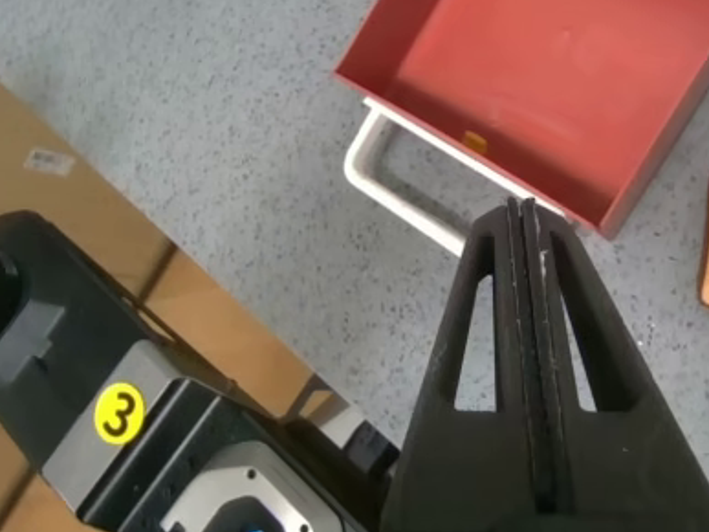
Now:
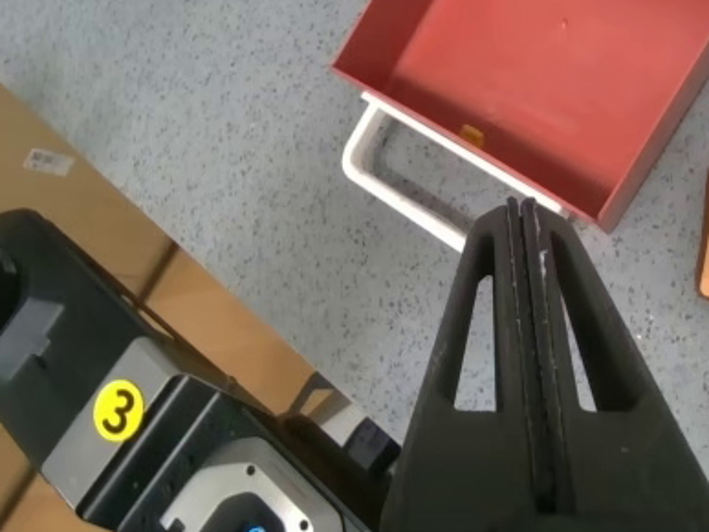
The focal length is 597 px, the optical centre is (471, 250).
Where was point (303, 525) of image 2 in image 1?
[303, 529]
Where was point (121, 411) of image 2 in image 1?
[122, 414]
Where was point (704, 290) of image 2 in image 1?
[705, 298]
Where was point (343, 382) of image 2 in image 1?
[344, 387]
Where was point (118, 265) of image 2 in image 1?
[117, 265]
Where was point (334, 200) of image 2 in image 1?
[336, 205]
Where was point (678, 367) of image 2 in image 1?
[680, 375]
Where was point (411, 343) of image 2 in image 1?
[412, 349]
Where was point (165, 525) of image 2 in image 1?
[166, 528]
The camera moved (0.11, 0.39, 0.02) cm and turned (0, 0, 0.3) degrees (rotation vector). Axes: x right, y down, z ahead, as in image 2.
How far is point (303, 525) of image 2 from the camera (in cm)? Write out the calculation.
Match in image 1: (303, 529)
Lens distortion: small
Without the rotation = (303, 529) rotated by (0, 0, -0.3) degrees = (304, 530)
Disparity in y = 530 - 525 = 5 px, too small to triangulate
Estimated depth ≈ 43.7 cm
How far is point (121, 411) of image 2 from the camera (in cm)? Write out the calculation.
Match in image 1: (122, 414)
Lens distortion: small
Without the rotation = (122, 414) rotated by (0, 0, -0.3) degrees = (123, 416)
Disparity in y = 416 - 411 = 5 px, too small to triangulate
Estimated depth ≈ 47.9 cm
